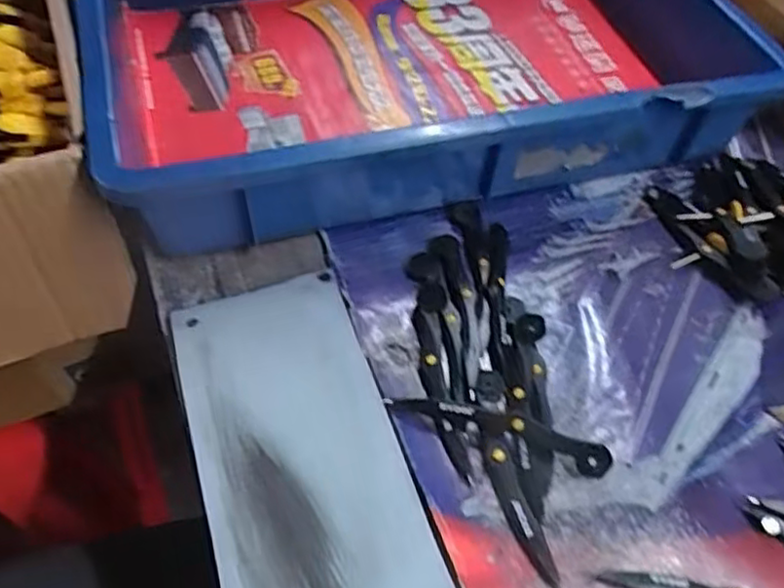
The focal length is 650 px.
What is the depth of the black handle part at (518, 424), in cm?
33.5
